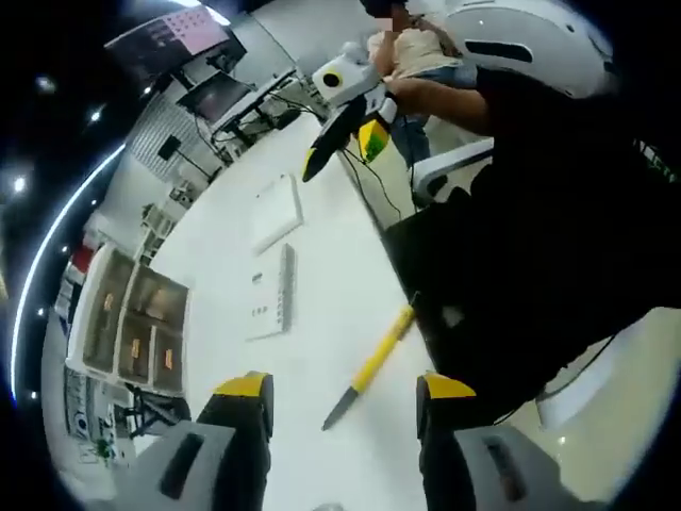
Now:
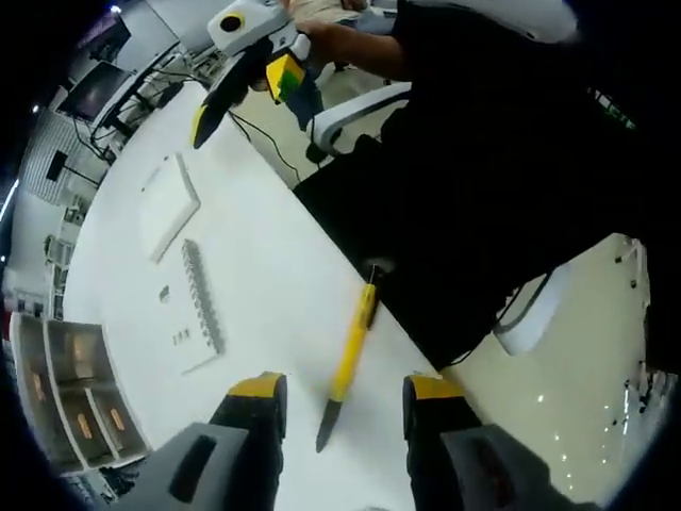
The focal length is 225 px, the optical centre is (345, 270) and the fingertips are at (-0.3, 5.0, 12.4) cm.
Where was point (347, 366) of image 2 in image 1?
[373, 364]
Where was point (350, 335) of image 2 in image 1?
[382, 341]
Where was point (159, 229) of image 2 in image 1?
[265, 231]
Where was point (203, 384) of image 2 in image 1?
[259, 352]
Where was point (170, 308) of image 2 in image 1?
[258, 289]
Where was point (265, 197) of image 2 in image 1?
[354, 228]
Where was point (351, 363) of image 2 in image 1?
[377, 362]
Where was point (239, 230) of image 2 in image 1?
[329, 248]
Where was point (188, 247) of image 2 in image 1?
[287, 250]
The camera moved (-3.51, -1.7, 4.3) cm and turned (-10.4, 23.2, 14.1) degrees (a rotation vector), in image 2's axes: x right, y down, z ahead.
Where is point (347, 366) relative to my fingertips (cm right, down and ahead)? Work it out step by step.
Same point in image 1: (373, 364)
Lens distortion: too large to triangulate
Depth ≈ 13.4 cm
Right of the camera ≈ 0.1 cm
Down from the camera ≈ 6.1 cm
Offset = (right, down, depth) - fingertips = (0.1, 6.1, 13.4) - (-0.3, 5.0, 12.4) = (0.4, 1.1, 1.0) cm
Would closing now pinch that exact spot? maybe
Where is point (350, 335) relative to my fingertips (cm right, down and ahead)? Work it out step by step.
Same point in image 1: (382, 341)
Lens distortion: too large to triangulate
Depth ≈ 13.8 cm
Right of the camera = (x - centre x) · depth / focal length = (350 - 345) · 13.8 / 225 = 0.3 cm
Down from the camera = (y - centre y) · depth / focal length = (335 - 270) · 13.8 / 225 = 4.0 cm
Offset = (right, down, depth) - fingertips = (0.3, 4.0, 13.8) - (-0.3, 5.0, 12.4) = (0.6, -1.0, 1.4) cm
Would closing now pinch that exact spot? maybe
